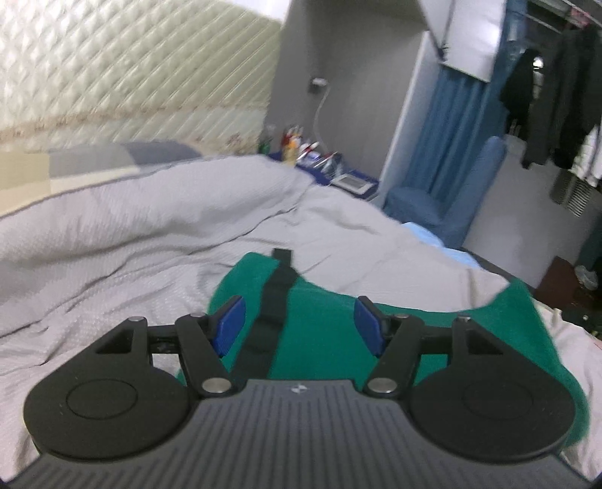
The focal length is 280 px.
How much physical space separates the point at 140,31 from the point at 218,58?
10.92 inches

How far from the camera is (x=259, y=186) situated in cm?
55.0

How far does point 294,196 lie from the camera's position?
62.5 cm

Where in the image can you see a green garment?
[320, 331]

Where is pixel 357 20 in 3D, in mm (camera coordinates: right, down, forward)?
(272, -1059, 1068)

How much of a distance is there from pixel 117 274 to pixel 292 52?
109.3 centimetres

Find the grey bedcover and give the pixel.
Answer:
(151, 233)

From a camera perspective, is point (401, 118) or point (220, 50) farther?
point (401, 118)

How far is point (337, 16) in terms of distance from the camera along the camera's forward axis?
1088mm

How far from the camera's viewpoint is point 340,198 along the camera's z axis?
2.138ft

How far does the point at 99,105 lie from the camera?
45.6 centimetres

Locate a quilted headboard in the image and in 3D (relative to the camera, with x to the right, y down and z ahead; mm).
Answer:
(132, 75), at (-398, -373, 486)

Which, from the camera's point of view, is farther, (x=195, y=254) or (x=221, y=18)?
(x=221, y=18)

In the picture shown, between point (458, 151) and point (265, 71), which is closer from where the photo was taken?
point (265, 71)

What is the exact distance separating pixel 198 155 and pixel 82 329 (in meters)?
0.444

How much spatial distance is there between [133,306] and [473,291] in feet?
1.976

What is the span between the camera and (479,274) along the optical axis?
0.544 metres

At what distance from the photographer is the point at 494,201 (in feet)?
5.959

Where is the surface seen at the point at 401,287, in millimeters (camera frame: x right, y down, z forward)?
(181, 95, 489)

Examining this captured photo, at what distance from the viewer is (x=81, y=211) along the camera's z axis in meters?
0.289
